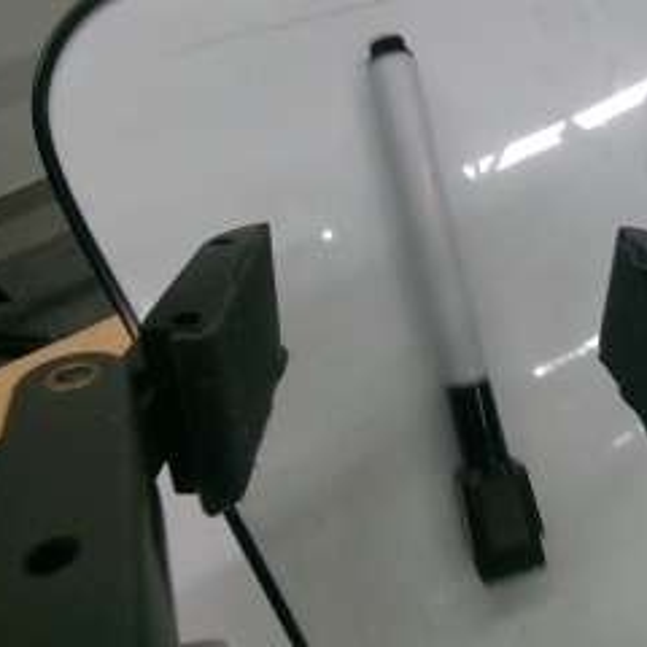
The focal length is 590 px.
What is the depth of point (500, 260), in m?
0.137
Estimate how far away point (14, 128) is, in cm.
118.9
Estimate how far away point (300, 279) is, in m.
0.131
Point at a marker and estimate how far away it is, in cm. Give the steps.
Pixel: (505, 518)
Edge pixels: (394, 36), (515, 573)
Span in the image = √((515 - 394)² + (573 - 36)²) = 550 px
Actual span ≈ 12.7 cm
Distance from the camera = focal length × actual span / span in the image = 590 × 12.7 / 550 = 13.6 cm
